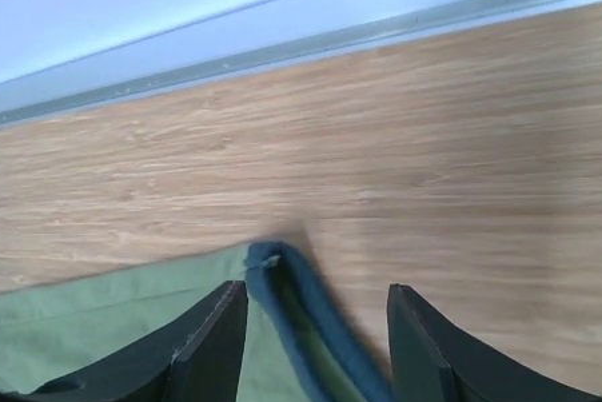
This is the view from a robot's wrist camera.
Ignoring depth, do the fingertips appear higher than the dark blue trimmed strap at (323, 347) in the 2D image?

yes

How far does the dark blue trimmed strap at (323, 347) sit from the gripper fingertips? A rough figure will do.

roughly 7 cm

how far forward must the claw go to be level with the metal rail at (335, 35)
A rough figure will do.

roughly 11 cm

